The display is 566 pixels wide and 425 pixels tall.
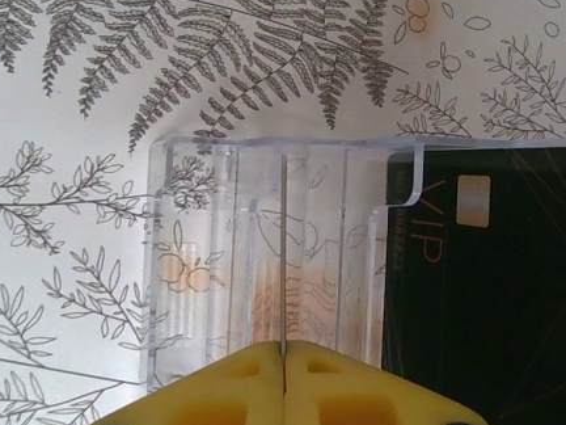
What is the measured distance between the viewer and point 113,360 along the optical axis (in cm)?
16.7

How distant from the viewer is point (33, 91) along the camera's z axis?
15.4 cm

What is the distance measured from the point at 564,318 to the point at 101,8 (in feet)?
0.494

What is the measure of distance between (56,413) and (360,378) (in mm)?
126

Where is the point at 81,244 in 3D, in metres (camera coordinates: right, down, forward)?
(-0.064, 0.010, 0.161)

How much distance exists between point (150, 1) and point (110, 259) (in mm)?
84

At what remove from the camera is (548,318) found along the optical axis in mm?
98

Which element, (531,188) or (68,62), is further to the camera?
(68,62)

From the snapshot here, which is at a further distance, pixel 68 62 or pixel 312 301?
pixel 312 301

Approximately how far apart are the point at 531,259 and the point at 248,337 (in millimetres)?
102

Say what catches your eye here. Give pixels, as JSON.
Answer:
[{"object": "clear plastic stand", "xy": [233, 251]}]

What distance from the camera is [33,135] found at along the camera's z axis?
15.5 cm

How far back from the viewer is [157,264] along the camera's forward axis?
0.167 meters

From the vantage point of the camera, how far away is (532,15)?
19.1 centimetres

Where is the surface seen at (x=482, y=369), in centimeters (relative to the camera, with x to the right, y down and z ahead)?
(4.2, 3.3, 11.0)

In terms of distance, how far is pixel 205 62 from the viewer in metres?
0.165

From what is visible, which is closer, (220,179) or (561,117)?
(220,179)

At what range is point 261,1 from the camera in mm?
168
